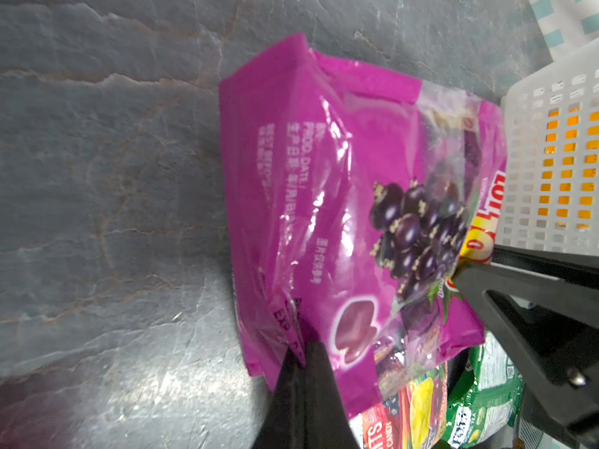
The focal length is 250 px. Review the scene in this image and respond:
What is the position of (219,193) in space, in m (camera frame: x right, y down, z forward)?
(-0.038, -0.014, 0.122)

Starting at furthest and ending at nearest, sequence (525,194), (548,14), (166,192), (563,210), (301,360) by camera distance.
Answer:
(548,14), (525,194), (563,210), (166,192), (301,360)

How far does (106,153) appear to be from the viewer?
98 mm

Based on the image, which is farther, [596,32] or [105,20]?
[596,32]

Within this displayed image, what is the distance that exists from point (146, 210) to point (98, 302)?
3.8 centimetres

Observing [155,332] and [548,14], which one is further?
[548,14]

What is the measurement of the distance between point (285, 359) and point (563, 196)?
280 mm

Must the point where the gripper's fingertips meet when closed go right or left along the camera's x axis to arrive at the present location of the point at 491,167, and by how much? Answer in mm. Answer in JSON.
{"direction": "right", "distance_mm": 97}

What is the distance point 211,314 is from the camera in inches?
4.95

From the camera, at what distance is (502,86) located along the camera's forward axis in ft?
0.88

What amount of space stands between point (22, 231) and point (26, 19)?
66 millimetres

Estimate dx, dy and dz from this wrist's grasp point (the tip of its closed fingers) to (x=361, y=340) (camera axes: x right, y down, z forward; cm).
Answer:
(2.3, -0.5, 0.5)

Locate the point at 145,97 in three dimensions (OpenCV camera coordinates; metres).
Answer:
(-0.063, -0.049, 0.102)

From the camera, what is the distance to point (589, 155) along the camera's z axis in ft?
0.66

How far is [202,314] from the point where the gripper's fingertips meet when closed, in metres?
0.06

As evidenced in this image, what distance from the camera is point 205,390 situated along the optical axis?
0.13 meters

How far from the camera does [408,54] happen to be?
7.16 inches

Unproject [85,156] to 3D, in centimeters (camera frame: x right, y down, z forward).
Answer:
(-8.0, -2.4, 9.5)

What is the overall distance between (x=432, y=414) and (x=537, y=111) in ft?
0.90

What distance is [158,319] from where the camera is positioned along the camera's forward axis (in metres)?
0.11

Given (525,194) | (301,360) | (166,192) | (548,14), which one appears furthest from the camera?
(548,14)

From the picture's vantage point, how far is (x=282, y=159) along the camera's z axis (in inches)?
2.83

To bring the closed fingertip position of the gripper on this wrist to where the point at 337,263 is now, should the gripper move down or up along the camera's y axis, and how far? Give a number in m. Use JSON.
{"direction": "up", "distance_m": 0.036}

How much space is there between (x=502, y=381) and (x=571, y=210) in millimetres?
190

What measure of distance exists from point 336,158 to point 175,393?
0.12m

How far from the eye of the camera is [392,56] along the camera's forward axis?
173mm

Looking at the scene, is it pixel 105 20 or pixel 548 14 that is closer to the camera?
pixel 105 20
